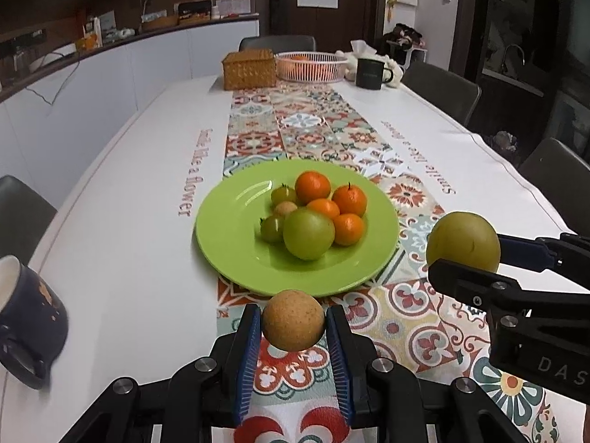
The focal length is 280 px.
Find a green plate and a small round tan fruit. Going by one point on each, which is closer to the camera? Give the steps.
Green plate: pixel (232, 212), depth ≈ 31.4 cm
Small round tan fruit: pixel (292, 319), depth ≈ 11.1 cm
Comparison: 11.1 < 31.4
Answer: small round tan fruit
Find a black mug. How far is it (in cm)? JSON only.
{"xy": [371, 70], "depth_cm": 72.3}
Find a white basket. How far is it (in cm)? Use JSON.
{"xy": [300, 65], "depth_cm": 74.4}
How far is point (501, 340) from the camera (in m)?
0.075
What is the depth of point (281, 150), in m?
0.448
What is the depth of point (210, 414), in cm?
6.4
